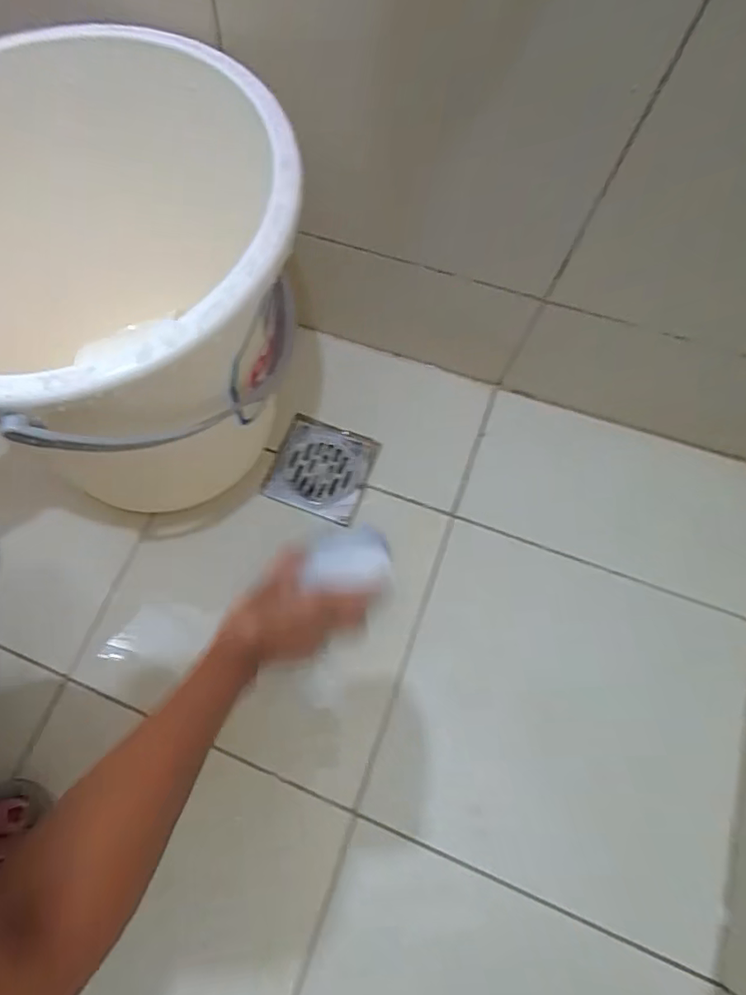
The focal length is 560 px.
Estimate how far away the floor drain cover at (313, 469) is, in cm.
62.6
